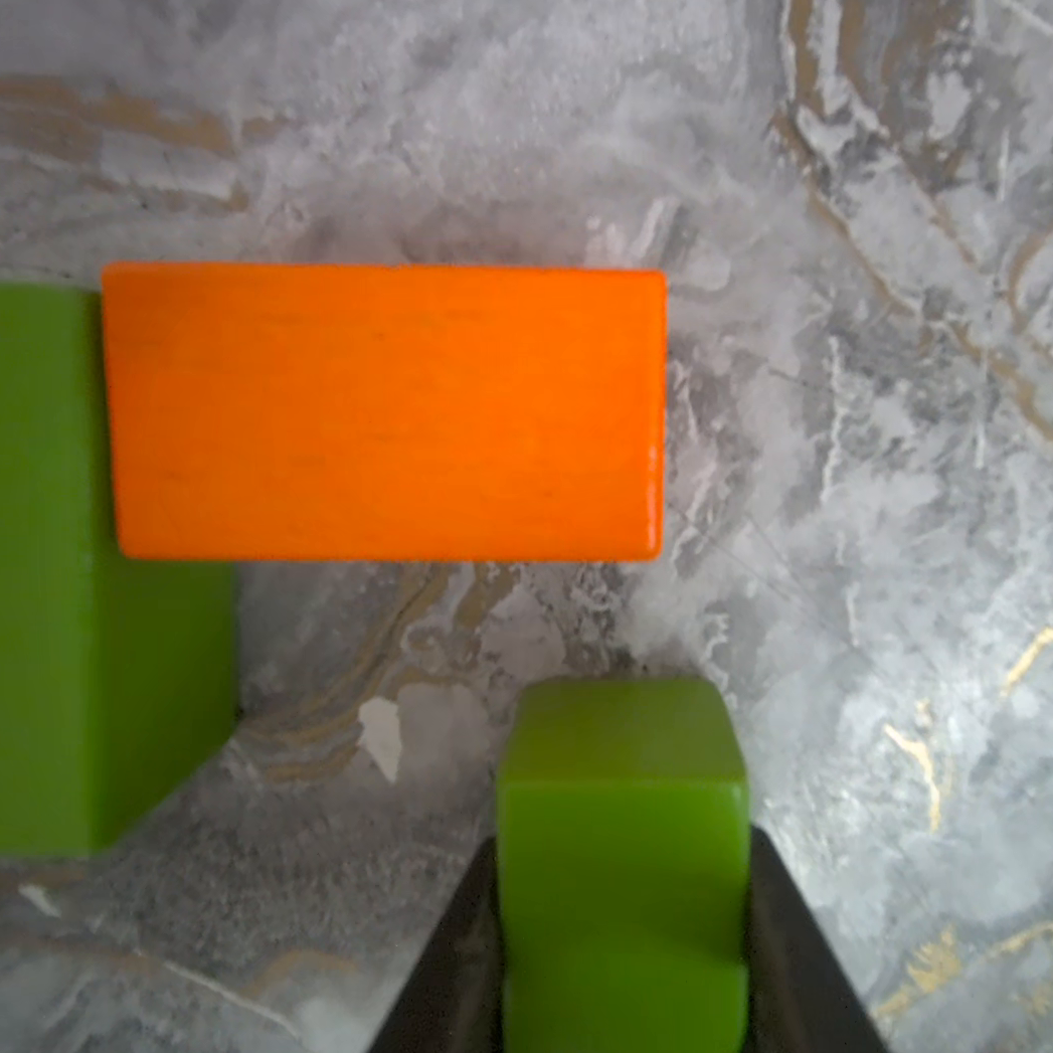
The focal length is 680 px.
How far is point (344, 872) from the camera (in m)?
0.104
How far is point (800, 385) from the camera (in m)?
0.098
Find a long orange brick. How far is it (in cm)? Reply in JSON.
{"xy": [261, 440], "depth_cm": 7.0}
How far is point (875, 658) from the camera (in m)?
0.103
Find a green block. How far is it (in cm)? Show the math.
Pixel: (624, 774)
Opposite edges: (499, 872), (748, 872)
Apparent span = 748 - 499 = 249 px
Actual span: about 2.9 cm
Distance from the camera = focal length * actual span / apparent span = 680 * 2.9 / 249 = 7.9 cm
